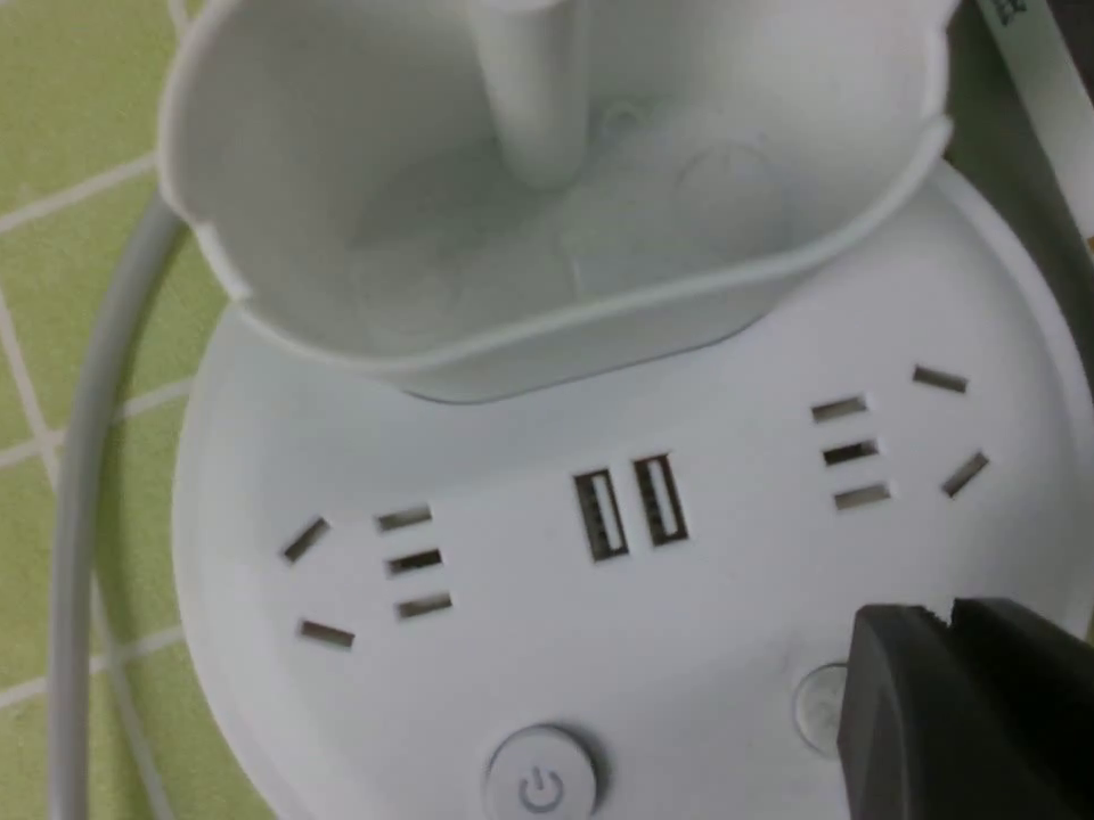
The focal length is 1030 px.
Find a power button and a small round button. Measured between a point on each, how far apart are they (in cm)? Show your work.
Power button: pixel (543, 785), depth ≈ 14.4 cm
Small round button: pixel (817, 708), depth ≈ 14.5 cm
Offset across the image ≈ 4.0 cm
Depth offset = 14.5 - 14.4 = 0.1 cm
Total distance = sqrt(offset across the image^2 + depth offset^2) = sqrt(4.0^2 + 0.1^2) = 4.0 cm
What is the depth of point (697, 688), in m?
0.146
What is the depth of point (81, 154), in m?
0.184
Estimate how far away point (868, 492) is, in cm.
14.7
